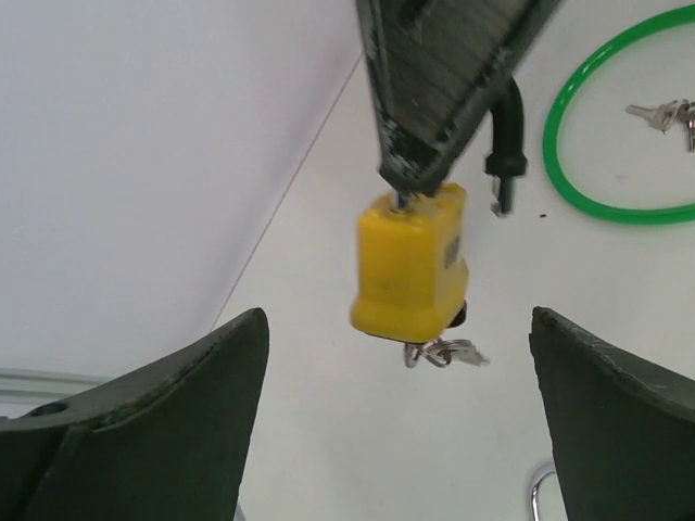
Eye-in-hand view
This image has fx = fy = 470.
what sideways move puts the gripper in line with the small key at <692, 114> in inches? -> right by 8.6
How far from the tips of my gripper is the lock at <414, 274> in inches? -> 1.2
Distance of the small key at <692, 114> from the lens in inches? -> 13.7
